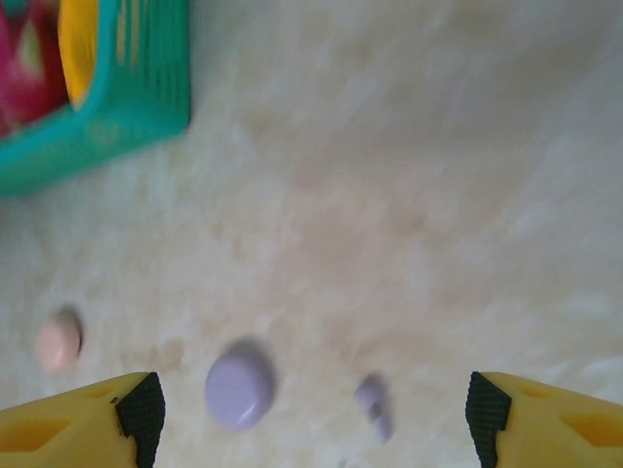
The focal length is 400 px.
Between pixel x=366, y=313 and pixel x=113, y=271, which is further from where the shot was taken?
Pixel x=113, y=271 is deeper.

Of the two, pixel x=148, y=42 and pixel x=454, y=369, which is closest to the camera?
The nearer one is pixel x=454, y=369.

If I'm looking through this camera, how far away is pixel x=547, y=149?
About 8.4 inches from the camera.

